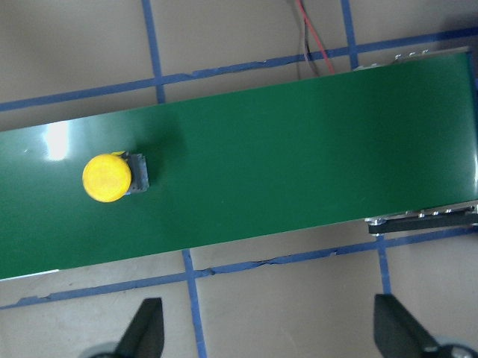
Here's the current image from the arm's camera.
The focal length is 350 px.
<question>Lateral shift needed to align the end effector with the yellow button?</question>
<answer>Left by 12.9 cm</answer>
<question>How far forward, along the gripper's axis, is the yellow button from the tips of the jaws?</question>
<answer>15.1 cm</answer>
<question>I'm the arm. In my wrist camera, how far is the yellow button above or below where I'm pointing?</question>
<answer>Up by 4.6 cm</answer>
